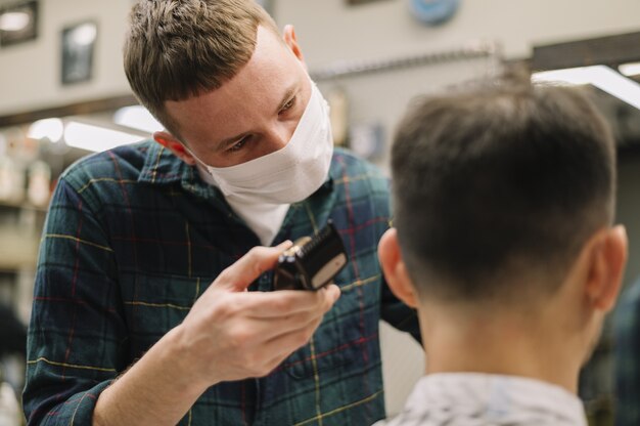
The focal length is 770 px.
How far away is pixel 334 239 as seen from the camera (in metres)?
1.05

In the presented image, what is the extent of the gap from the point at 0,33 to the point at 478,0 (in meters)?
3.58

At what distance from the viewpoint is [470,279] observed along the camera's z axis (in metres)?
0.91

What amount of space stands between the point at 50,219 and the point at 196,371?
53 cm

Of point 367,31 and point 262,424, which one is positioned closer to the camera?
point 262,424

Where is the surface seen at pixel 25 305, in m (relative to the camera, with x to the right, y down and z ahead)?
(-2.18, 0.68, 5.68)

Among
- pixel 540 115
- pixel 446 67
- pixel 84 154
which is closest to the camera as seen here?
pixel 540 115

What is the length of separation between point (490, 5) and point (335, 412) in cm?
261

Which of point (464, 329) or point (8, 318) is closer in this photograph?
point (464, 329)

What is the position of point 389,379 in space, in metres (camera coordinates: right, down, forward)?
(0.28, 0.67, 3.09)

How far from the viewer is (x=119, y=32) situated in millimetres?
4945

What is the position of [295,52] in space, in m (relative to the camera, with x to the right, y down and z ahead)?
(-0.05, -0.32, 1.52)

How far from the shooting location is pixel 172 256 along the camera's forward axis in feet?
5.11

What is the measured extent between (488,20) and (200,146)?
2574 millimetres

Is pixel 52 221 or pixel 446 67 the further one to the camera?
pixel 446 67

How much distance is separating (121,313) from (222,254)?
0.23 metres

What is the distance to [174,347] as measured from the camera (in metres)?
1.16

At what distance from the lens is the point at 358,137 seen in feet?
12.6

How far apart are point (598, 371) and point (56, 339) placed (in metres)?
4.39

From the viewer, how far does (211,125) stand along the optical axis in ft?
4.46

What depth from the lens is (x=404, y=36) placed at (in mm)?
3928

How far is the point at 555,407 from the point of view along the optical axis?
0.84m

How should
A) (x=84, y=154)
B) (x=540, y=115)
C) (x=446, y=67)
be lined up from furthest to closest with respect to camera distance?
(x=84, y=154)
(x=446, y=67)
(x=540, y=115)
